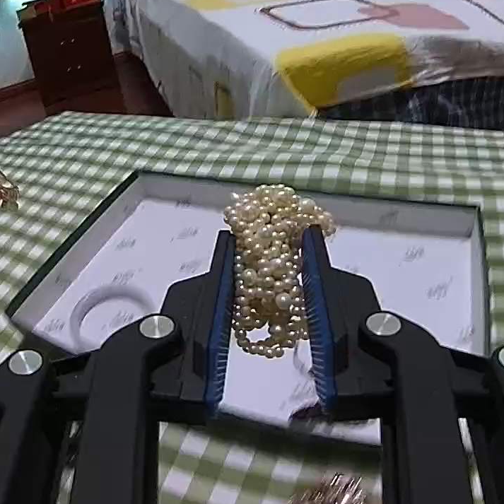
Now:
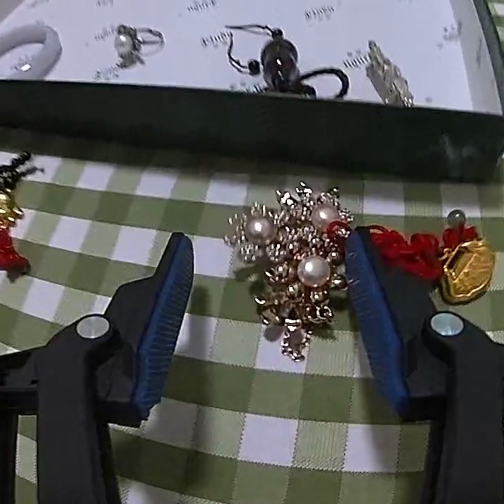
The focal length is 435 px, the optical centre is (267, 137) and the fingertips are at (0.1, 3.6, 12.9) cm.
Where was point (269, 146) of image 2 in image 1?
[317, 438]
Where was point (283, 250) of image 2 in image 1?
out of view
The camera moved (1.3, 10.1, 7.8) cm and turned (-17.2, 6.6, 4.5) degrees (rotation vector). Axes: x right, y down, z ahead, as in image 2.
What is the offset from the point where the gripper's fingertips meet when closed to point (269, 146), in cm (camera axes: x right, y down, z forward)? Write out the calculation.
In image 1: (317, 438)
Lens distortion: too large to triangulate
Depth ≈ 16.0 cm
Right of the camera = (x − centre x) × depth / focal length = (269 − 267) × 16.0 / 435 = 0.1 cm
Down from the camera = (y − centre y) × depth / focal length = (146 − 137) × 16.0 / 435 = 0.3 cm
Offset = (right, down, depth) − fingertips = (0.1, 0.3, 16.0) − (0.1, 3.6, 12.9) = (0.0, -3.3, 3.1) cm
Between the fingers? no
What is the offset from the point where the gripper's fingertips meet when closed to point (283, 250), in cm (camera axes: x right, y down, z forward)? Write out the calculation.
In image 1: out of view, so can't triangulate
Depth ≈ 12.6 cm
Right of the camera = (x − centre x) × depth / focal length = (283 − 267) × 12.6 / 435 = 0.5 cm
Down from the camera = (y − centre y) × depth / focal length = (250 − 137) × 12.6 / 435 = 3.3 cm
Offset = (right, down, depth) − fingertips = (0.5, 3.3, 12.6) − (0.1, 3.6, 12.9) = (0.4, -0.3, -0.3) cm
Between the fingers? yes
